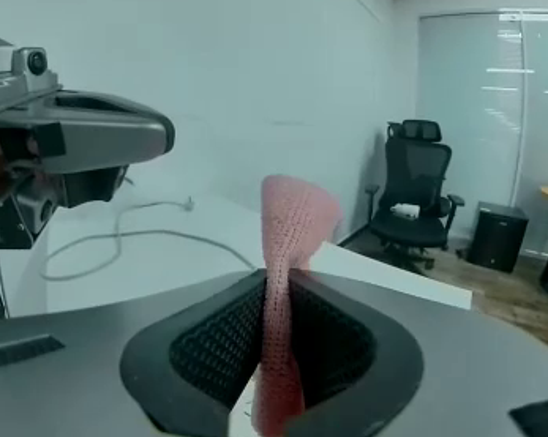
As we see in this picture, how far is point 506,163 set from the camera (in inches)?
68.45

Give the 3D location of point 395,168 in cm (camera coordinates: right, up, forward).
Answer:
(101.3, 38.3, 181.5)

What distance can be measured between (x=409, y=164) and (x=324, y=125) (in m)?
0.87

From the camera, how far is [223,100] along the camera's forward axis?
90.2 cm

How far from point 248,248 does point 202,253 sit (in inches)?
4.38

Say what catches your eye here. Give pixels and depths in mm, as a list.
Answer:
- cloth (294,213): 118 mm

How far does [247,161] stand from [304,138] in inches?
17.44

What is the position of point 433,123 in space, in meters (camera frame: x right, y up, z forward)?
(1.300, 0.704, 1.587)

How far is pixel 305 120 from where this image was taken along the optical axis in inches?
51.53

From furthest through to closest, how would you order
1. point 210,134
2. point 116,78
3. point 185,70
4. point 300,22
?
1. point 300,22
2. point 210,134
3. point 185,70
4. point 116,78

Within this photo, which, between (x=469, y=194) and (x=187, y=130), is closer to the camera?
(x=187, y=130)

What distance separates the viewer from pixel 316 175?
154.2 cm

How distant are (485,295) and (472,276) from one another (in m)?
0.26

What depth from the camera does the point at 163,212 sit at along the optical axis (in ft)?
2.56

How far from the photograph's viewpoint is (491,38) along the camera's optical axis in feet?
4.47

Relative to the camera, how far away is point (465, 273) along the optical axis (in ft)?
5.67

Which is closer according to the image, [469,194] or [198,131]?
[198,131]

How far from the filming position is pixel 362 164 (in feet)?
6.64
